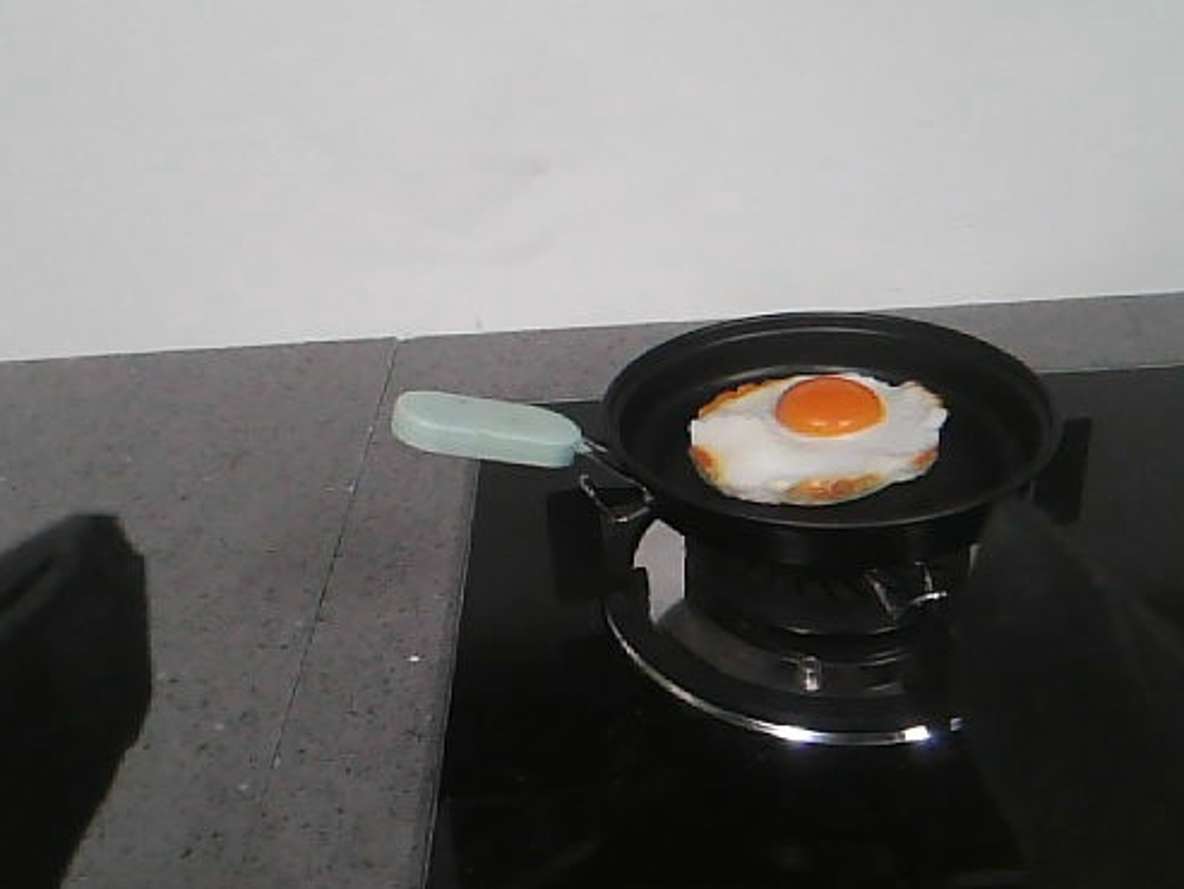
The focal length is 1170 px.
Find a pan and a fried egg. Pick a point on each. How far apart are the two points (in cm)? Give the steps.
Pan: pixel (1002, 416), depth: about 45.5 cm
Fried egg: pixel (832, 438), depth: about 44.5 cm
Gap across the image: about 6.8 cm
Depth gap = 45.5 - 44.5 = 1.0 cm
Straight-line distance = sqrt(gap across the image^2 + depth gap^2) = sqrt(6.8^2 + 1.0^2) = 6.9 cm
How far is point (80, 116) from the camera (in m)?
0.66
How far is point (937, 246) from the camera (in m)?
0.71
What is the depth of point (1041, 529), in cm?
9.4
